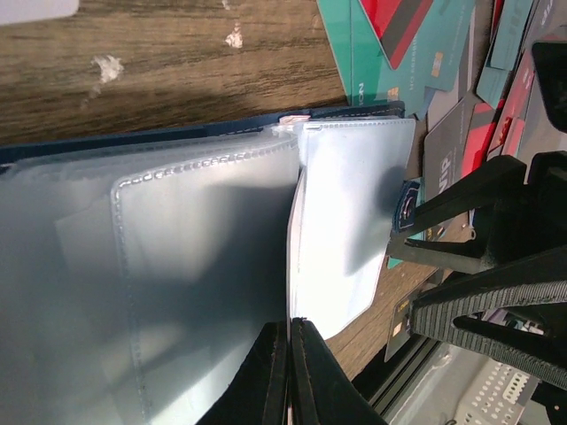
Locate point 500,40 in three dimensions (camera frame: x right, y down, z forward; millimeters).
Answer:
(132, -108, 212)

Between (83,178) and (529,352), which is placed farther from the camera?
(529,352)

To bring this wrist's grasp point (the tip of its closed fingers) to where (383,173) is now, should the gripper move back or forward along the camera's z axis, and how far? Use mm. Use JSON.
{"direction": "forward", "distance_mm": 44}

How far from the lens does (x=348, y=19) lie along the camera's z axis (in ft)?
0.38

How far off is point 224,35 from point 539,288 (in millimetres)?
124

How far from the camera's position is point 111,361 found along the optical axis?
0.240 ft

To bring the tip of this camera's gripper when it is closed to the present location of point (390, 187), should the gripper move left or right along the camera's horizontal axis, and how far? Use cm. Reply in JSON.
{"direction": "right", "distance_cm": 4.3}

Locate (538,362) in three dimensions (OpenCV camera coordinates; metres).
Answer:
(0.093, 0.055, 0.128)

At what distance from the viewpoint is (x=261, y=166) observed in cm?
8.6

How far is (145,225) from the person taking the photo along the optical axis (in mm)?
69

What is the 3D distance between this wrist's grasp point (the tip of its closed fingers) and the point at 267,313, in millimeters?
13

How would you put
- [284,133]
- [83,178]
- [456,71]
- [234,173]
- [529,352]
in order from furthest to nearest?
[456,71], [529,352], [284,133], [234,173], [83,178]

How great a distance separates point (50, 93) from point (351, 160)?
0.09 meters

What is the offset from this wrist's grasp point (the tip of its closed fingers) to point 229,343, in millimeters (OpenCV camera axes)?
(-17, 2, 3)

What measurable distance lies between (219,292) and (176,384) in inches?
1.03

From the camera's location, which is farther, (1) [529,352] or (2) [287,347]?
(1) [529,352]

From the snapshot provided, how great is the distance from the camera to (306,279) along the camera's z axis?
13.1 centimetres

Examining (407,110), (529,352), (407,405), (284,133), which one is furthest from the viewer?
(407,405)

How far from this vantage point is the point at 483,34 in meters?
0.20

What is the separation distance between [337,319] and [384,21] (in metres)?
0.12

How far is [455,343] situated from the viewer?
13.5 cm

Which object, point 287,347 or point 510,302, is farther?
point 510,302

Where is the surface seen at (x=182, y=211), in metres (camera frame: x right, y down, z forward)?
(-0.022, -0.001, 0.074)

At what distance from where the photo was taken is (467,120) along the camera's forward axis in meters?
0.22

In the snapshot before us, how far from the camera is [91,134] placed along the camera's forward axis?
0.236 feet

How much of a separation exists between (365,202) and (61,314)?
0.352 feet
